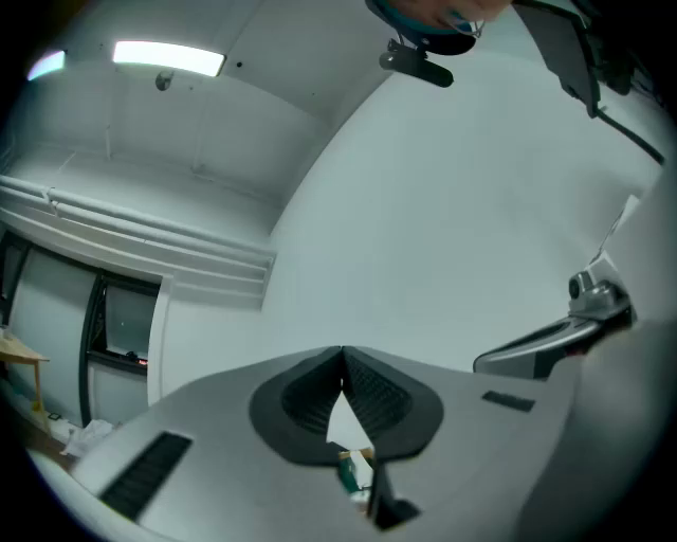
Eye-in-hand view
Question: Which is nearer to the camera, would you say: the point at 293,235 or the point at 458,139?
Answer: The point at 458,139.

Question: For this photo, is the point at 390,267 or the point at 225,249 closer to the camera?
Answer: The point at 390,267.

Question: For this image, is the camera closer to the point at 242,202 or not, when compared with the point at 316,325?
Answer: No.

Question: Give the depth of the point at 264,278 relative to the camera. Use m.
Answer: 1.489 metres.

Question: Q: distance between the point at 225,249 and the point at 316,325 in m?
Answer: 0.993 metres.

